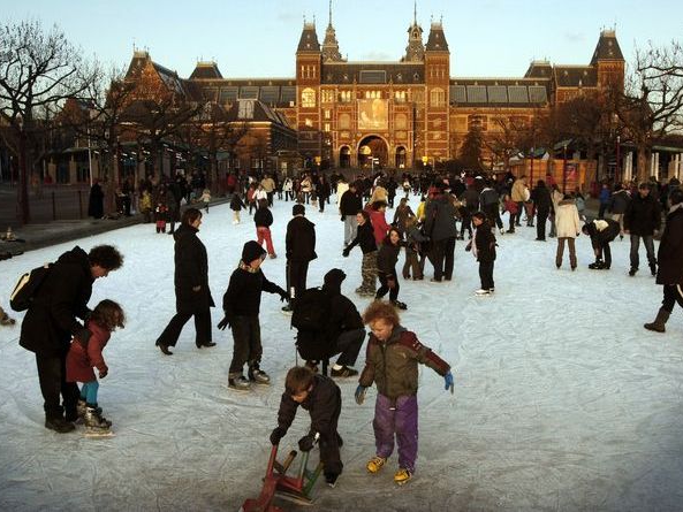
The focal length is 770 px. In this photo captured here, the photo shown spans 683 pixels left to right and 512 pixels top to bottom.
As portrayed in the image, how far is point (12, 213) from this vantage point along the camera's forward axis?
24860 mm

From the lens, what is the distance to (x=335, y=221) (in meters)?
21.8

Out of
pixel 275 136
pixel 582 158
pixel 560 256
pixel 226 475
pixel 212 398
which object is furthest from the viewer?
pixel 275 136

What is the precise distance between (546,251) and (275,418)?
10.6m

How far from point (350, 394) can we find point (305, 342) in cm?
50

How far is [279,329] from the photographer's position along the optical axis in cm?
769

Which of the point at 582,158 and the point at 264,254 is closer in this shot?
the point at 264,254

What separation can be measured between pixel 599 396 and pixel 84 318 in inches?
140

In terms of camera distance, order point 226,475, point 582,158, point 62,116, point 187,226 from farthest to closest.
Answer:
point 582,158 > point 62,116 > point 187,226 > point 226,475

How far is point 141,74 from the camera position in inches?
2428

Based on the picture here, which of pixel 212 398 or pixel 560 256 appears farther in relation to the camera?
pixel 560 256

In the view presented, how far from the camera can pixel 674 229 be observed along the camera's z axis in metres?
7.27

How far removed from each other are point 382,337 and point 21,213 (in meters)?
18.9

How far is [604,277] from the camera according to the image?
36.8 feet

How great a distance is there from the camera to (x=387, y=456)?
4.13 meters

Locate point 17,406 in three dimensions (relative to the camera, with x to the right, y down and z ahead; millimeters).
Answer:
(-2219, 1035, 5288)

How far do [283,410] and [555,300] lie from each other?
6.35m

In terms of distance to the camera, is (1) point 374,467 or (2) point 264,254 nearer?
(1) point 374,467

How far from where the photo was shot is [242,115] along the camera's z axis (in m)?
70.6

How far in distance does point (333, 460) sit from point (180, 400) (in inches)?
72.7

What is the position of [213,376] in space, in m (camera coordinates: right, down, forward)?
(-0.99, 0.94, 6.00)

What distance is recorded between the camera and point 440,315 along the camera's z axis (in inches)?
330

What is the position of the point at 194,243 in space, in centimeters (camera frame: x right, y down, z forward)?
(-126, -11, 659)
